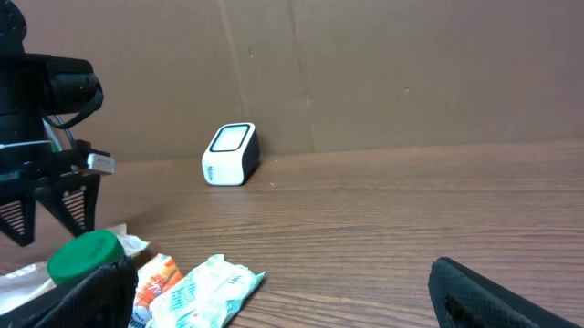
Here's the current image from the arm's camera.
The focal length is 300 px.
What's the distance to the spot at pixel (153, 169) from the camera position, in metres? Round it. About 0.75 metres.
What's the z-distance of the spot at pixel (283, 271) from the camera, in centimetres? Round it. About 35 centimetres.
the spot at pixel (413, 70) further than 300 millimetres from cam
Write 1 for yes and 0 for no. 1
